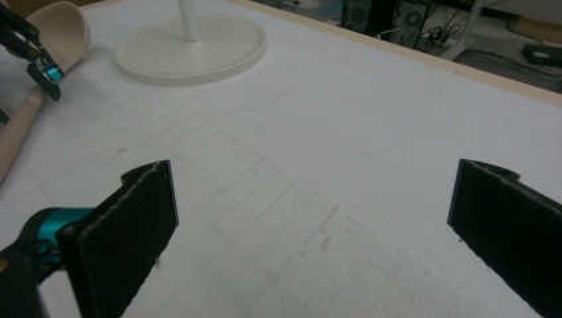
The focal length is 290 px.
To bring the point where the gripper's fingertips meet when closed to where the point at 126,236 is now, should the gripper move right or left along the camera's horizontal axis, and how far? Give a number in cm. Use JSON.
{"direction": "left", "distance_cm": 4.3}

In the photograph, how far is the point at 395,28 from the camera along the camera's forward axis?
153.4cm

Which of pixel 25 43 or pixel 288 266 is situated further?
pixel 25 43

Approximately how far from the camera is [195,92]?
332mm

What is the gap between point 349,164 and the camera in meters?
0.24

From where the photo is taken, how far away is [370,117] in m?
0.29

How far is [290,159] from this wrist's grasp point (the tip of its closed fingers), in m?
0.14

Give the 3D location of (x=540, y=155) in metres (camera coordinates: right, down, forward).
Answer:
(0.225, -0.003, 0.248)

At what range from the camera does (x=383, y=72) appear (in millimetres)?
356

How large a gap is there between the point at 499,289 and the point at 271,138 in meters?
0.20

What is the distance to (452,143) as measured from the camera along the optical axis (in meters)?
0.26

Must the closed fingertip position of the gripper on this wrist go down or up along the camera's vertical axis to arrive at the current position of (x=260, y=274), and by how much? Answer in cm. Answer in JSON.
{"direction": "down", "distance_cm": 6.6}

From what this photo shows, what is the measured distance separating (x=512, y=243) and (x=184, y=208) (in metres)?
0.20

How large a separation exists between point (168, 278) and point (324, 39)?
14.87 inches

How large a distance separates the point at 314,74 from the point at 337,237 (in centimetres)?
22.2

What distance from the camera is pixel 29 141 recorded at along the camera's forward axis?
0.28m

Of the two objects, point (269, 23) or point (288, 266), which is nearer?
point (288, 266)

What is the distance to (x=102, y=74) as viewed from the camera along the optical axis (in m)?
0.36

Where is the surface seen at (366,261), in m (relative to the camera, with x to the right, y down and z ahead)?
(0.055, 0.066, 0.184)

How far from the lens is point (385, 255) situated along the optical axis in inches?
7.34

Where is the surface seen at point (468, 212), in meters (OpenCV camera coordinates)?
(0.055, 0.016, 0.084)

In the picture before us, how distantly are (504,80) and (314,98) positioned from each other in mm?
243

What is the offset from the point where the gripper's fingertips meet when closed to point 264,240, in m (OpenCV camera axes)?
(-0.020, 0.049, 0.084)

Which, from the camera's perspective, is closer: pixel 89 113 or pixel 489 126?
pixel 489 126

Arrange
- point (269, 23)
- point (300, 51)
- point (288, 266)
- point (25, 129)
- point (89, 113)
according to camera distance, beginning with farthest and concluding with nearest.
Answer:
point (269, 23) > point (300, 51) > point (89, 113) > point (25, 129) > point (288, 266)

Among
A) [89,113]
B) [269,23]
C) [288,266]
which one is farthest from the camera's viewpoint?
[269,23]

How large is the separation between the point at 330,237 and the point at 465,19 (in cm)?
213.9
